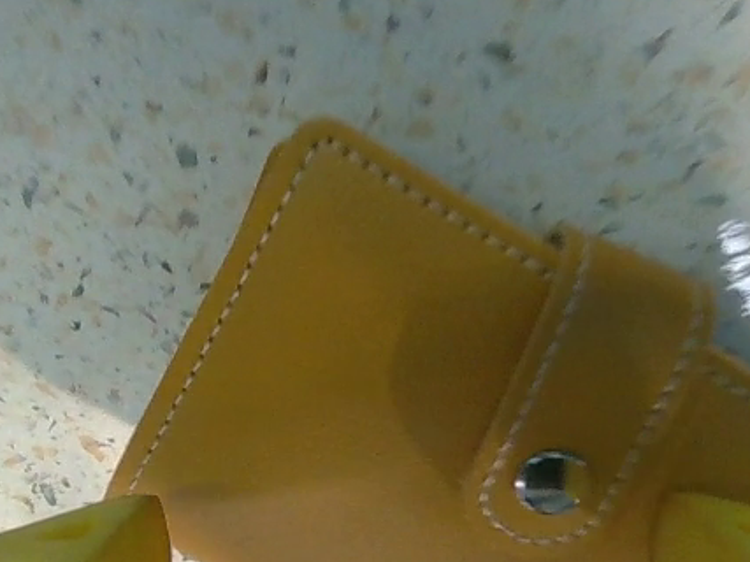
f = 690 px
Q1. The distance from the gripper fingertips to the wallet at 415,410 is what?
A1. 0.017 metres in a straight line.

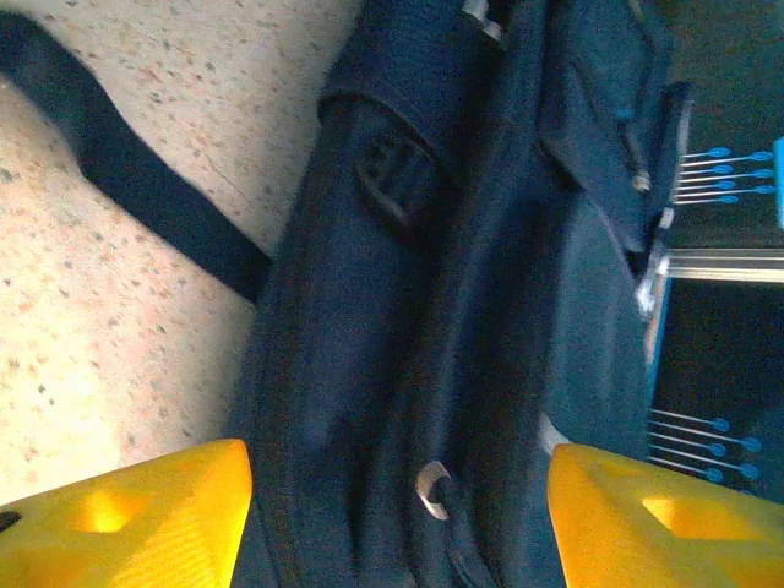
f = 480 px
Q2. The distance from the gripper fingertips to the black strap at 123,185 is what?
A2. 0.139 metres in a straight line.

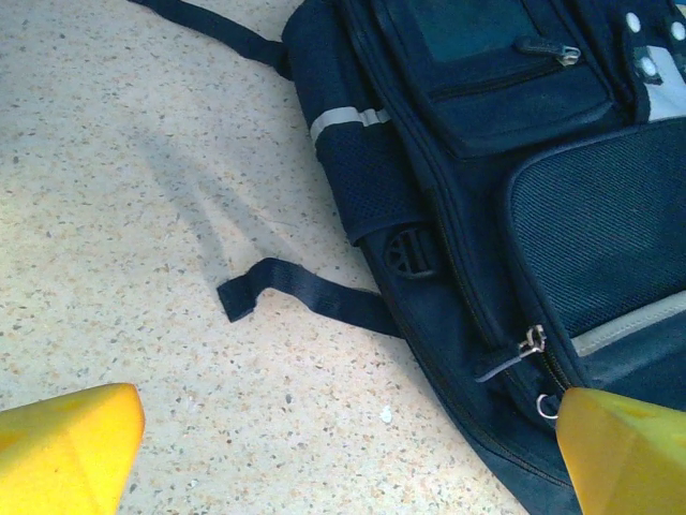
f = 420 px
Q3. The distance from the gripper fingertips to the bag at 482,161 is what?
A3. 0.196 metres in a straight line.

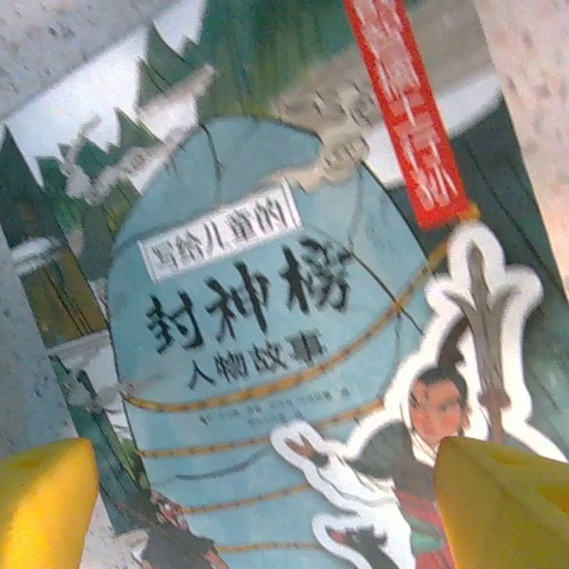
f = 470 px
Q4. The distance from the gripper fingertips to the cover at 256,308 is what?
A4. 0.061 metres in a straight line.

